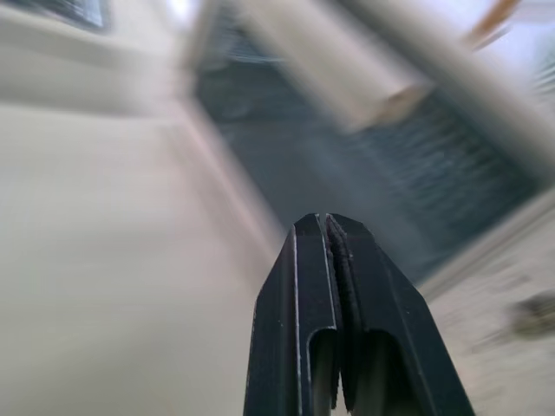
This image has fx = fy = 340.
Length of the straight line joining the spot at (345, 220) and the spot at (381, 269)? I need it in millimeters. approx. 18 mm
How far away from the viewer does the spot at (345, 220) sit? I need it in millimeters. approx. 82 mm
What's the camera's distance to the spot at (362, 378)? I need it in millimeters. approx. 61 mm
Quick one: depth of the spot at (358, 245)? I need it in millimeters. approx. 72 mm
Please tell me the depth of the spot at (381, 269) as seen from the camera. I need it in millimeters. approx. 68 mm
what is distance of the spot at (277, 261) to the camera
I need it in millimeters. approx. 77 mm
